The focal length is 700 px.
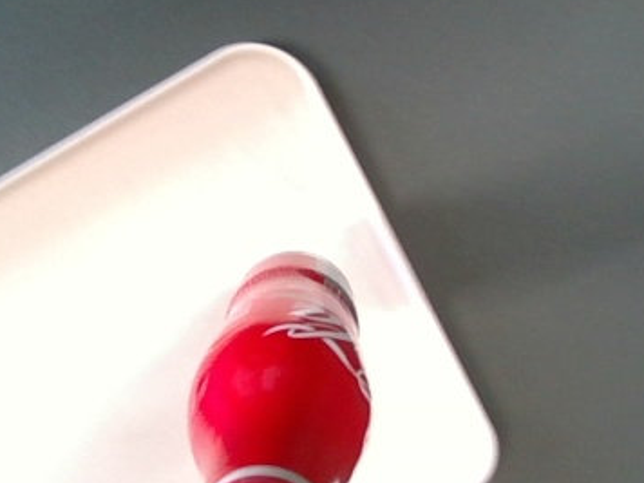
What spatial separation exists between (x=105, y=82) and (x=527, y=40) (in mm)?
202

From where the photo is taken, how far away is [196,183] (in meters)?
0.354

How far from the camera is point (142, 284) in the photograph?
0.365 metres

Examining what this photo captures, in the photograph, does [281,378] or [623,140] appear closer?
[281,378]

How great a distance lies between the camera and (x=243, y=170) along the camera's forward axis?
13.82 inches

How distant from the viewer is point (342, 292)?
9.64 inches

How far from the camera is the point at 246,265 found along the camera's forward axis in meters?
0.361

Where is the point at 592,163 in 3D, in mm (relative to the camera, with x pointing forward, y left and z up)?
(342, -130, 37)

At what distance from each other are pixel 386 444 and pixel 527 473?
0.079m

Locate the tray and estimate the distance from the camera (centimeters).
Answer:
[26, 388], 38.1 centimeters

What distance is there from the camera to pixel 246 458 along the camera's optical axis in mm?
135

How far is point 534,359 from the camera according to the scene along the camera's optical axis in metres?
0.362

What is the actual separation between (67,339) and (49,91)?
13.0cm

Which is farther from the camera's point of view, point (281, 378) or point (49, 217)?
point (49, 217)

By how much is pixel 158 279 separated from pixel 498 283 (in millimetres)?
176

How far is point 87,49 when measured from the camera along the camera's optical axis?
0.344 metres

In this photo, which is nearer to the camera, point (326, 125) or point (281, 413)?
point (281, 413)

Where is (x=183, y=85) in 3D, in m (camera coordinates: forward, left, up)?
(0.344, 0.067, 0.075)
